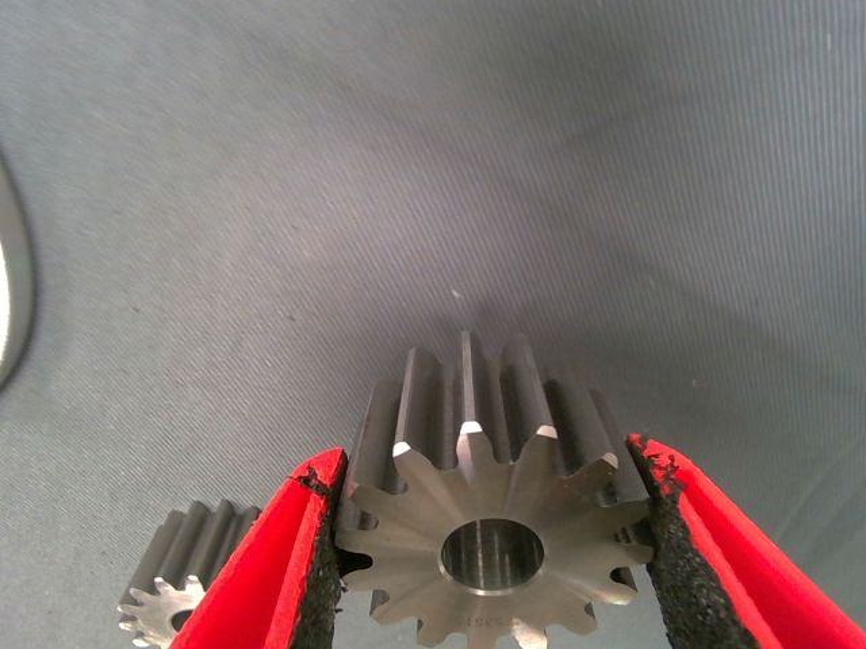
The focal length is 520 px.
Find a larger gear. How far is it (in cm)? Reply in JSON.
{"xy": [494, 541], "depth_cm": 8.5}
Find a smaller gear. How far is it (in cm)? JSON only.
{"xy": [183, 594], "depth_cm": 13.2}
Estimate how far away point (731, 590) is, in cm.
6.0
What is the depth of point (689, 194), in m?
0.102
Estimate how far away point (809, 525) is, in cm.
15.4
